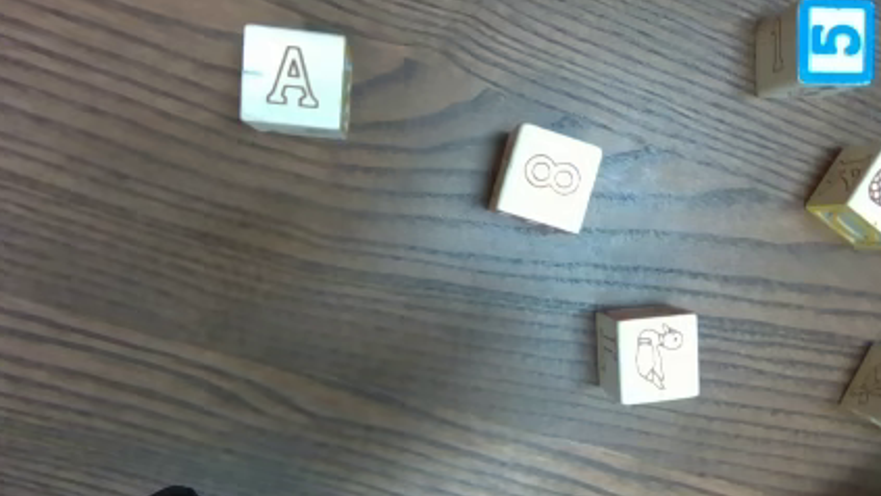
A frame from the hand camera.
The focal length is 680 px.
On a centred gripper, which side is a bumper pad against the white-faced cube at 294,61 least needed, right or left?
right
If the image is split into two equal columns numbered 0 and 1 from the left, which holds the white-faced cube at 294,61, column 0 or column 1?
column 0
